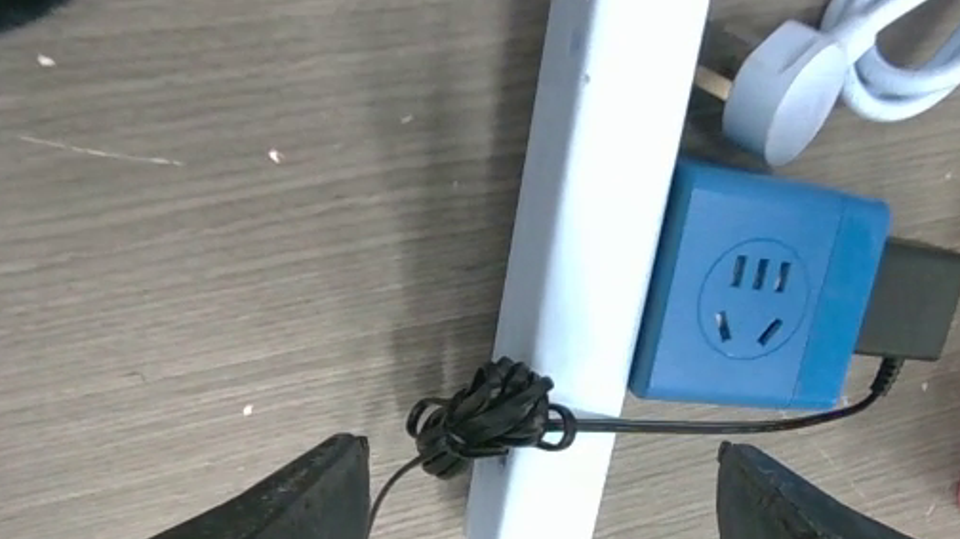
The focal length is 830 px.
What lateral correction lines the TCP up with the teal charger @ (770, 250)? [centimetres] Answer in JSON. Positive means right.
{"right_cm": 5.6}
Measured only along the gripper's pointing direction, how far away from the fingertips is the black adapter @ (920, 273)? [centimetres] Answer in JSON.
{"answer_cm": 8.9}
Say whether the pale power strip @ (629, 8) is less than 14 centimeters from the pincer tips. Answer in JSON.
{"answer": true}
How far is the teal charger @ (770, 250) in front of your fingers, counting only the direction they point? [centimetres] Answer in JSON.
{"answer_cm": 6.7}
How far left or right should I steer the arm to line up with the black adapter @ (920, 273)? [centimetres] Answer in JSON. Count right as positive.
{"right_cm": 10.9}
